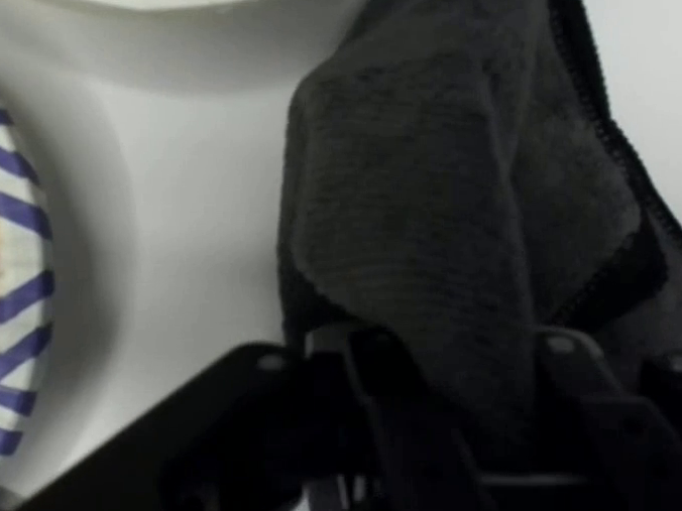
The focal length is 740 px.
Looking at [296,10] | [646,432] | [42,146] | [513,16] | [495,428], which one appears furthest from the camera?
[296,10]

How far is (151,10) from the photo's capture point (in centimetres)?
13.8

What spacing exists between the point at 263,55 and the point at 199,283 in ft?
0.215

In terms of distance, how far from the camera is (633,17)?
23.4 centimetres

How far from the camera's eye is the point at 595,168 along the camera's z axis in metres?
0.192

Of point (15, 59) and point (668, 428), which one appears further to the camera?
point (15, 59)

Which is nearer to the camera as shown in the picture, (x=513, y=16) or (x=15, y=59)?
(x=513, y=16)

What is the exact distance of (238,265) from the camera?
0.194 metres

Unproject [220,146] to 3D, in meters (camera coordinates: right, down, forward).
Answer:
(-0.033, -0.029, 0.196)

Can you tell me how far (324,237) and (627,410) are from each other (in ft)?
0.182

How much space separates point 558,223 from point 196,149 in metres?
0.095

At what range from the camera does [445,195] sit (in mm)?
132

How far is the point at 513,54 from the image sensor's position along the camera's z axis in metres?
0.147

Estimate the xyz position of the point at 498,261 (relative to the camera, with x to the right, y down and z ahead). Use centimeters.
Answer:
(2.7, 0.1, 12.9)

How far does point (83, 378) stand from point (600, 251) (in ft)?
0.439

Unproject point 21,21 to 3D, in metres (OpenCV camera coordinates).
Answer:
(-0.083, -0.061, 0.186)

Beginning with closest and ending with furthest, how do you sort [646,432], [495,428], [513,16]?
[646,432]
[495,428]
[513,16]

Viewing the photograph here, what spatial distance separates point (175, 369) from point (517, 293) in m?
0.096

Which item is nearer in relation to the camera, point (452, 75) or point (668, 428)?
point (668, 428)

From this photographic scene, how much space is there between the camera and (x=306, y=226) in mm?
134

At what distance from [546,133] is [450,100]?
0.058m

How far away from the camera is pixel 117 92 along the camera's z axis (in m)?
0.191

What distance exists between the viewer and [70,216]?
0.184 m
